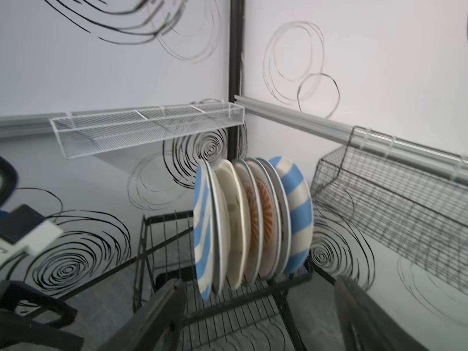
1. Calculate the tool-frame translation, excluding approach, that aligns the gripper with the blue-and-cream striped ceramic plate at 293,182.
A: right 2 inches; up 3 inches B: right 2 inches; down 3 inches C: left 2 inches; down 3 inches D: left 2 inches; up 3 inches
B
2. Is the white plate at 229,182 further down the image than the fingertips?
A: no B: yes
A
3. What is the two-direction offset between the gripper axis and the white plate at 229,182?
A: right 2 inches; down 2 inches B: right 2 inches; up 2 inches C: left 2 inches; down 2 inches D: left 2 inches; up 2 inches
C
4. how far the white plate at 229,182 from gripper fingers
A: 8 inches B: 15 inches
A
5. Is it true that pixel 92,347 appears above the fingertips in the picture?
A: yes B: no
B
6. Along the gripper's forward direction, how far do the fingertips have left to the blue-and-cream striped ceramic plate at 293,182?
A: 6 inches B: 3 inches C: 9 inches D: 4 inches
C
